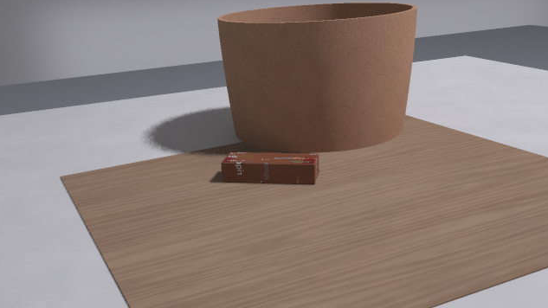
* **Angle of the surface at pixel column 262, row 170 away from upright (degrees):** 0
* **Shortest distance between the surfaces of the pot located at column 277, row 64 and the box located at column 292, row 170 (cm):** 6
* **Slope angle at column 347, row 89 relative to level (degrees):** 85
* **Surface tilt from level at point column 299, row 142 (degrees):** 83
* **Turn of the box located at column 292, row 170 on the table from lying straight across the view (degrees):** 11
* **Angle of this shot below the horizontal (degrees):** 18
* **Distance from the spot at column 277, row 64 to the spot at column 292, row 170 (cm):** 11
